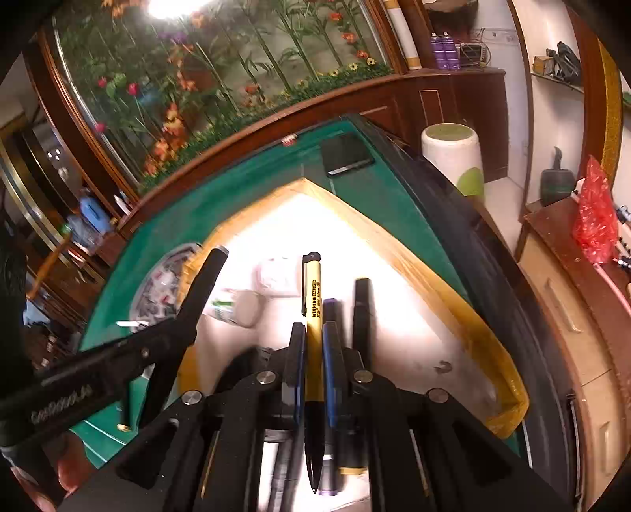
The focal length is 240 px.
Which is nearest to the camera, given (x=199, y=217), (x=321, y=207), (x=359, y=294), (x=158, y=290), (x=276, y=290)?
(x=359, y=294)

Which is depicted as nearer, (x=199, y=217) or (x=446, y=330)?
(x=446, y=330)

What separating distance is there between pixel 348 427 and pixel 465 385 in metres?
0.097

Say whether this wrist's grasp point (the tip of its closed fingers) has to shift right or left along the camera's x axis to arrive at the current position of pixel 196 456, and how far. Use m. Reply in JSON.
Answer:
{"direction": "left", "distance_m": 0.032}

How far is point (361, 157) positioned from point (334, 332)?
0.312 metres

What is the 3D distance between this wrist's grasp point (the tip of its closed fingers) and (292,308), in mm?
84

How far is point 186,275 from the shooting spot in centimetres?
26.1

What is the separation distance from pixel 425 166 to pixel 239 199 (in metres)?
0.328

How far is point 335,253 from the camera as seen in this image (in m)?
0.223

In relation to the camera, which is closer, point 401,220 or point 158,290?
point 401,220

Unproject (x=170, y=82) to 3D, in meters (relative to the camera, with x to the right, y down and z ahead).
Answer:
(-0.786, -0.996, 0.861)

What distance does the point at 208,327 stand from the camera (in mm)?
230

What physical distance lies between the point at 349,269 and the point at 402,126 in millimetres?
1274

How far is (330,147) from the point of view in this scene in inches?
16.46

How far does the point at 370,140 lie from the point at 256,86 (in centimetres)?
105.2

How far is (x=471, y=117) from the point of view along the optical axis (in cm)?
90.7

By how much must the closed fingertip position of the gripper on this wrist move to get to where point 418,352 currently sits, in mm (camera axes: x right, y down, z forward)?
(68, 22, 14)

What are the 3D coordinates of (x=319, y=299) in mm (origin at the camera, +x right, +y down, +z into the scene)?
(3, 19, 135)

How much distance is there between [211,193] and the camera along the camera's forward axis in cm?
54.6

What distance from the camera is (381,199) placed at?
0.270 metres

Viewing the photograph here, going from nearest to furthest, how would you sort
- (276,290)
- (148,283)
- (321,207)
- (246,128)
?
(276,290) < (321,207) < (148,283) < (246,128)

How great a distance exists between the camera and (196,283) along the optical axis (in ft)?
0.495

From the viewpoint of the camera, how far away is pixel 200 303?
5.71 inches

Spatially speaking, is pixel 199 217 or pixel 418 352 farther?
pixel 199 217

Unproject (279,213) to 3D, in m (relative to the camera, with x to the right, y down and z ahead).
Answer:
(-0.040, -0.060, 0.278)

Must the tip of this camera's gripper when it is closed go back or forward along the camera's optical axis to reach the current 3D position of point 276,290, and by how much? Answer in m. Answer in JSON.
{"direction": "forward", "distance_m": 0.076}

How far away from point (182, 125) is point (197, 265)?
4.164 ft
